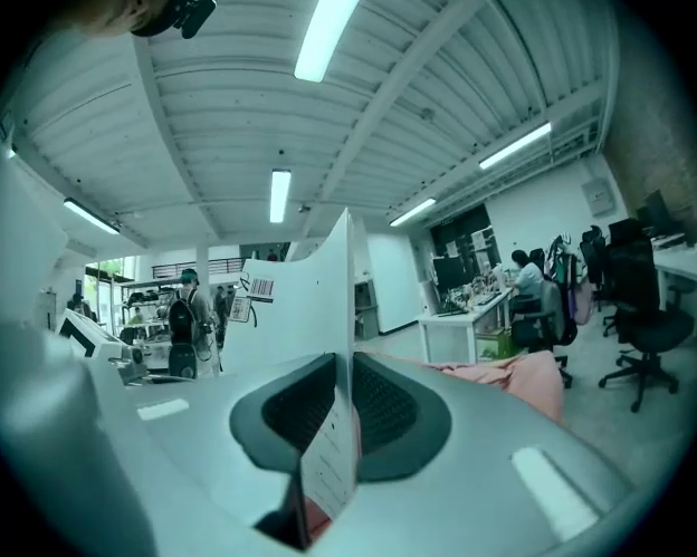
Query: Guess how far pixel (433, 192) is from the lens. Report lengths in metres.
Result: ~2.88 metres
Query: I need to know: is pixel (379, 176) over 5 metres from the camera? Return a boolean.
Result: false
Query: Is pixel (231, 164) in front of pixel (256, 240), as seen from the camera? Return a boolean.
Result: true
